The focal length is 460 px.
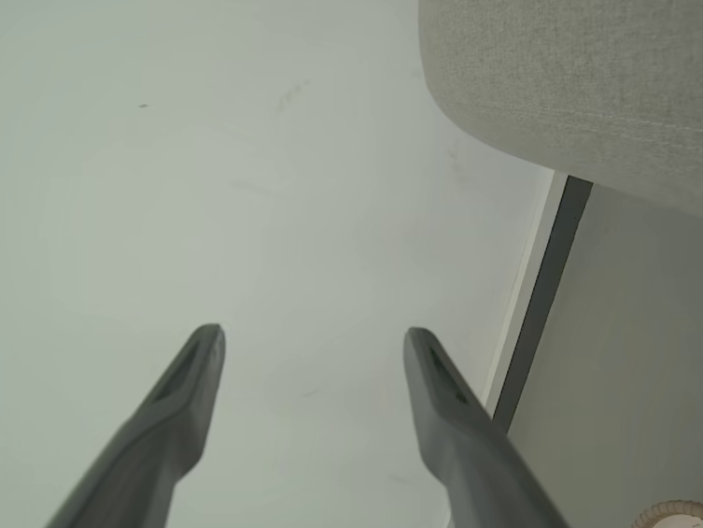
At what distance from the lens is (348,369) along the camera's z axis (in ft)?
2.311

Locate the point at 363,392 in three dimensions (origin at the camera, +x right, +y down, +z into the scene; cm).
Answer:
(1.6, 21.0, 72.5)

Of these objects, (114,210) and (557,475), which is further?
(557,475)

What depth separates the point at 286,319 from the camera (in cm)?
65.2

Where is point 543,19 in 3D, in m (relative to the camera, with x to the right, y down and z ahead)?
(0.092, -0.119, 0.238)

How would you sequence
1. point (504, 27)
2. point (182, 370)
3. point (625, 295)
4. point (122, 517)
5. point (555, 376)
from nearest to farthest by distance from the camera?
point (122, 517) → point (182, 370) → point (504, 27) → point (625, 295) → point (555, 376)

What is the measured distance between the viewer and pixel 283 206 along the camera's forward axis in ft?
1.952

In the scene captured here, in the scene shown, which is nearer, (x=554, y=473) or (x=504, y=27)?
(x=504, y=27)

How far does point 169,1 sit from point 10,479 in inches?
29.26

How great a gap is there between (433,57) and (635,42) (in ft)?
0.700

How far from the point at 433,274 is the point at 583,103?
1.494 ft

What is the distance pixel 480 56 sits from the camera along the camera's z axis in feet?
1.015

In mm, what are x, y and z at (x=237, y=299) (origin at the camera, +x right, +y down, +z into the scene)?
(-164, 50, 627)

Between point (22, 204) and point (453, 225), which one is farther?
point (453, 225)

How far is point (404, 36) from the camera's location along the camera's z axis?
1.825 feet

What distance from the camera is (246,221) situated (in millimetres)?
591

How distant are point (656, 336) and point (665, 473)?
16.0cm

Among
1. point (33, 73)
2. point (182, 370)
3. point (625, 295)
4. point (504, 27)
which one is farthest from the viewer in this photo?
point (625, 295)

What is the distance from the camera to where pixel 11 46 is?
475 millimetres

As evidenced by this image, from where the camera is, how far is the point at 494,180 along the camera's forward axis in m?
0.645

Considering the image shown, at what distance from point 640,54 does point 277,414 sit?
0.656 m

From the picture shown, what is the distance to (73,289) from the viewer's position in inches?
22.69

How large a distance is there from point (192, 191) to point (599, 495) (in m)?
0.681
